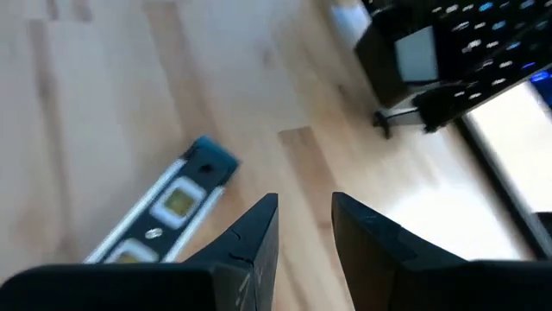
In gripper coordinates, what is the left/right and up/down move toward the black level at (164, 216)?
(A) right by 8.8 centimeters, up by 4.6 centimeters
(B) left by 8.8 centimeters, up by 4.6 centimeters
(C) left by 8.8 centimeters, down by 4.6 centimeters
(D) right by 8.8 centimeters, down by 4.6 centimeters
C
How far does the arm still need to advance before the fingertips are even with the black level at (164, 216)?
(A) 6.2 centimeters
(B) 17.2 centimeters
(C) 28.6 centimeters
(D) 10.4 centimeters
A
